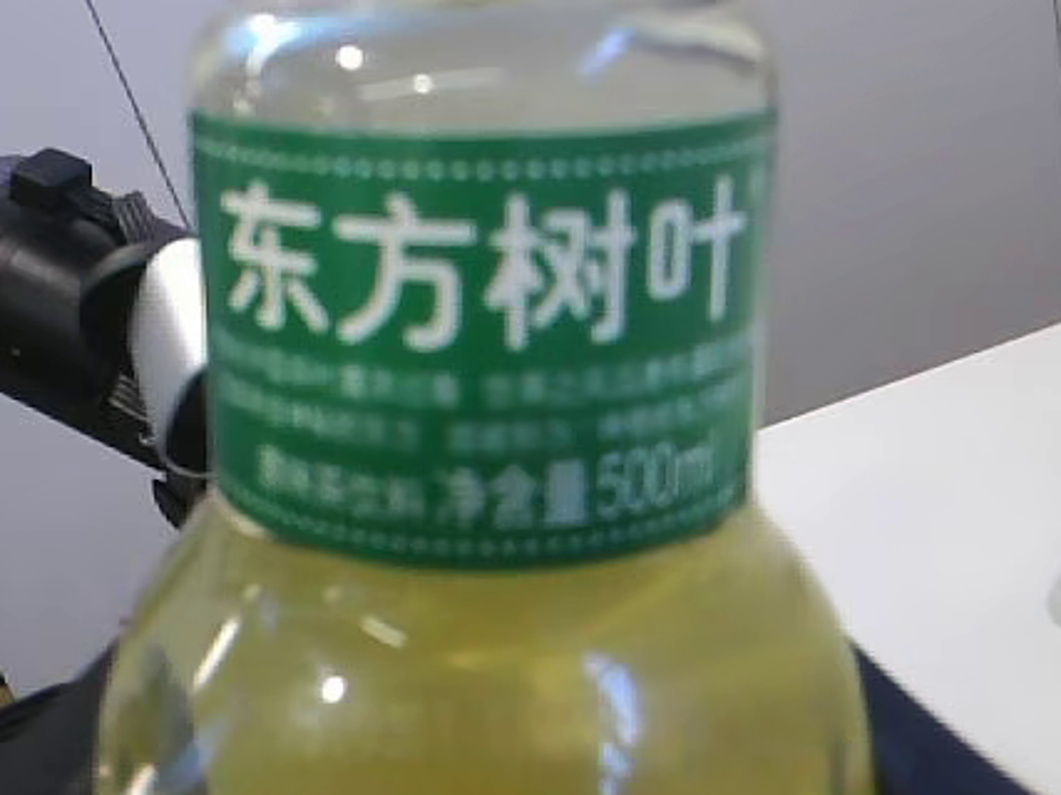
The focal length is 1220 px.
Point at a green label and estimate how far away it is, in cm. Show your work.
Pixel: (485, 339)
Opposite edges: (484, 139), (486, 566)
Apparent size = sqrt((486 - 484)^2 + (566 - 139)^2) = 427 px
Real size ≈ 2.6 cm
Depth = focal length * real size / apparent size = 1220 * 2.6 / 427 = 7.4 cm
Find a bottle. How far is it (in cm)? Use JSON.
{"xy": [485, 711], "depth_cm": 7.4}
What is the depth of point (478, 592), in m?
0.07
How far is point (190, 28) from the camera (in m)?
1.05
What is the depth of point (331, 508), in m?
0.08
